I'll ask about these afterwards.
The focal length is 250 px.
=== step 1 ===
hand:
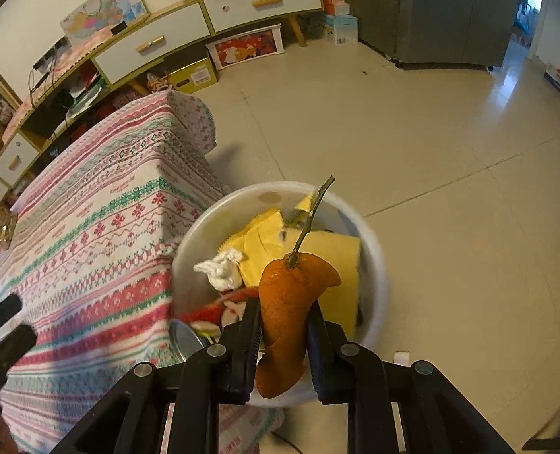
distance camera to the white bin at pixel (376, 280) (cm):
16.3
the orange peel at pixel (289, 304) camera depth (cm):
9.9
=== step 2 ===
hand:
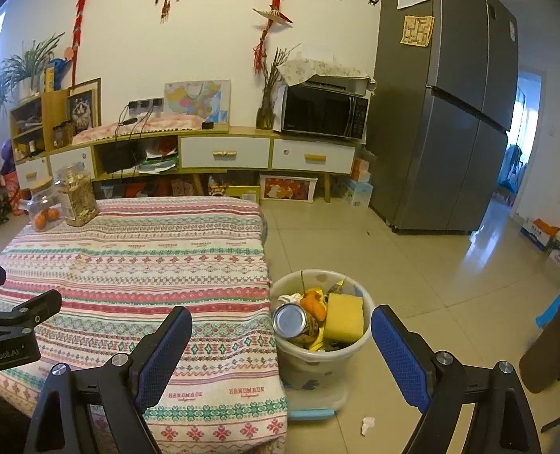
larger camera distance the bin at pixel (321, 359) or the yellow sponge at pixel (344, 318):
yellow sponge
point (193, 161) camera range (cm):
119.7
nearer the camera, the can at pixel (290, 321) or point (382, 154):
can at pixel (290, 321)
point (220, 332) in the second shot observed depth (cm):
29.6
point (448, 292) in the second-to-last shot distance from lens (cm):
41.7
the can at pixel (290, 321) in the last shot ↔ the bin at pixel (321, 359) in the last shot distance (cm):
6.9
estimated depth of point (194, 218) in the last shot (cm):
54.6
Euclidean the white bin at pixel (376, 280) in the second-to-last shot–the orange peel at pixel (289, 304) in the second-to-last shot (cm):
9.2
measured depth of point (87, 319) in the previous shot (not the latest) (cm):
17.1
